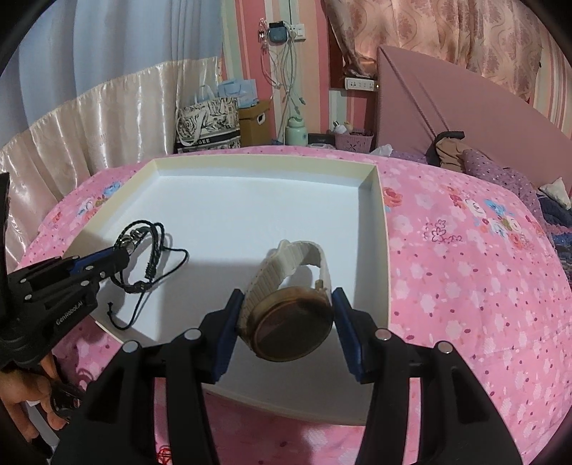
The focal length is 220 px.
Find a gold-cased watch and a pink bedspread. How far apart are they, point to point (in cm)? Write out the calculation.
Gold-cased watch: pixel (293, 326), depth: about 9.4 cm
Pink bedspread: pixel (465, 286), depth: about 14.0 cm
Offset across the image: about 15.2 cm
Depth offset = 14.0 - 9.4 = 4.6 cm
Straight-line distance = sqrt(offset across the image^2 + depth offset^2) = sqrt(15.2^2 + 4.6^2) = 15.9 cm
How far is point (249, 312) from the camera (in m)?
0.101
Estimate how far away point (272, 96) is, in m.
0.975
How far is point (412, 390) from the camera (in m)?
0.099
